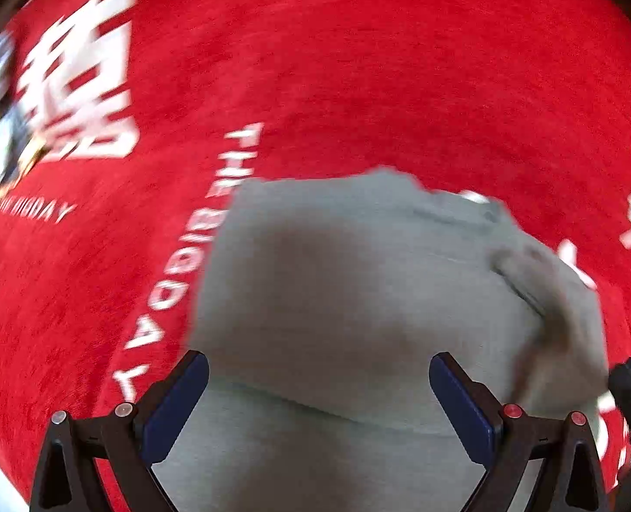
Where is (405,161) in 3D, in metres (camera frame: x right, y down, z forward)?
(0.083, -0.089, 0.230)

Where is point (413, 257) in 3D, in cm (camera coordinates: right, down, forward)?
(7.8, 0.0, 20.4)

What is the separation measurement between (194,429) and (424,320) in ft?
0.61

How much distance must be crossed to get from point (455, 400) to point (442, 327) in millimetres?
102

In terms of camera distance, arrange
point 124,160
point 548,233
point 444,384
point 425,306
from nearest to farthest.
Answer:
point 444,384, point 425,306, point 548,233, point 124,160

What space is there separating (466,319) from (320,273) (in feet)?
0.39

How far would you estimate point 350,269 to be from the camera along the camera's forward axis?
199mm

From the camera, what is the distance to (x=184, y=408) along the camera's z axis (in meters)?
0.08

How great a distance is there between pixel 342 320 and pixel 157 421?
0.452 ft

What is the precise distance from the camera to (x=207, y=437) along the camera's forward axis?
0.478ft

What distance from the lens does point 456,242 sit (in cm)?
21.1

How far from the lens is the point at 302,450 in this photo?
0.14 metres

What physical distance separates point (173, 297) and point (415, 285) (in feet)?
0.68

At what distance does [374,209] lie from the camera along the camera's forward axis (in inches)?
8.81

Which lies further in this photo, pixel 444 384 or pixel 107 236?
pixel 107 236

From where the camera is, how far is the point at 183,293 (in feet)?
0.72

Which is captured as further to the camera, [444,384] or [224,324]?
[224,324]

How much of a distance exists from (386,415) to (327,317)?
79 millimetres

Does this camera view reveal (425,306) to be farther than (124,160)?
No

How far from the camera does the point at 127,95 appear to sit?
223mm

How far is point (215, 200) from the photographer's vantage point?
0.914ft

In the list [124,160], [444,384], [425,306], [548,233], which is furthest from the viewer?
[124,160]

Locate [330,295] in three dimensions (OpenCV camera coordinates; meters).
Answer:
(0.010, 0.028, 0.190)
